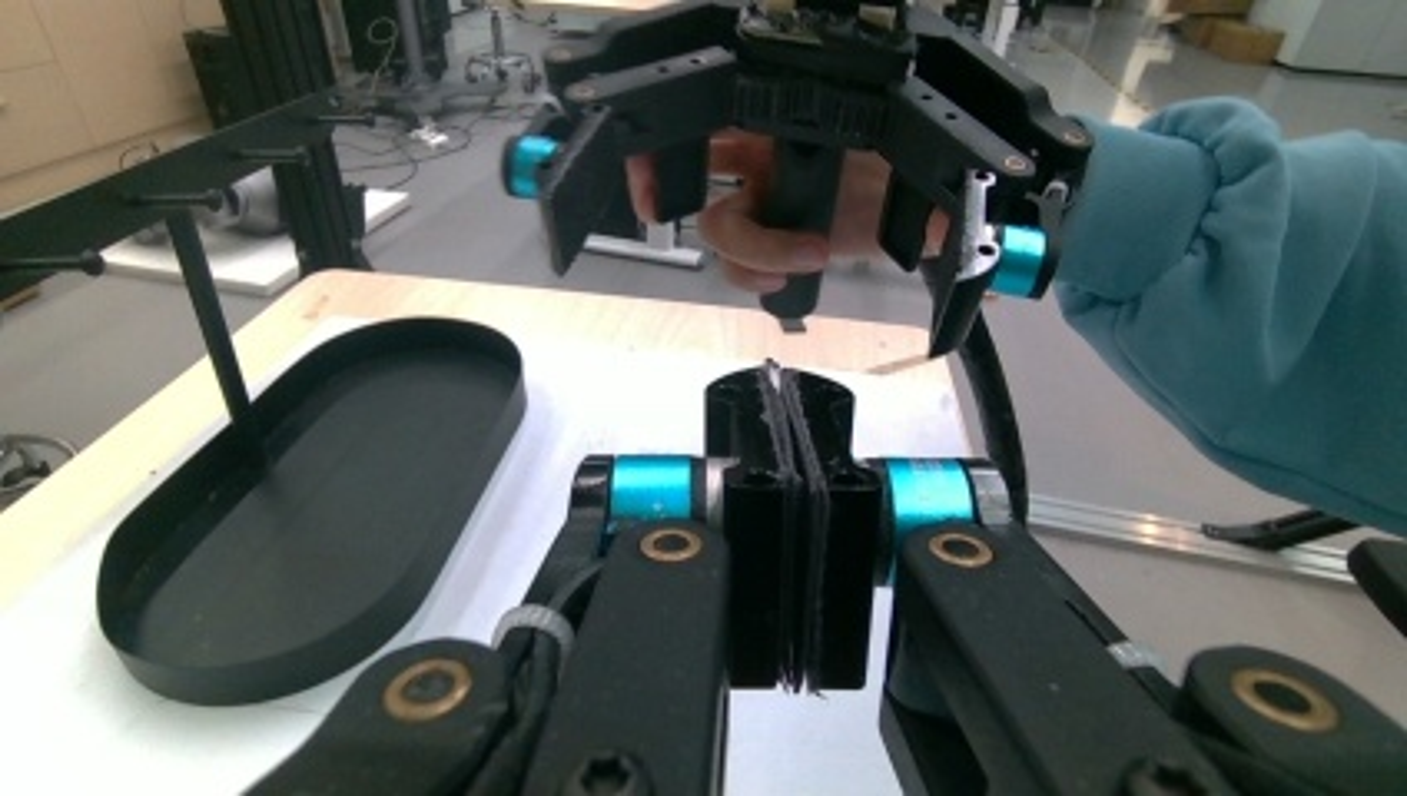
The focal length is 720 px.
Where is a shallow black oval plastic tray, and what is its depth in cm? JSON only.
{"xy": [250, 611], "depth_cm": 35.8}
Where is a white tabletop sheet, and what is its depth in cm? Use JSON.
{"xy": [48, 734], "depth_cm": 30.3}
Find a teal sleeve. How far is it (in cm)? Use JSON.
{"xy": [1239, 280], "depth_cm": 25.7}
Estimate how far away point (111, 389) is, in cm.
156.3
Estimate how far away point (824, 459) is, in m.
0.088
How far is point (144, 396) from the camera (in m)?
1.546
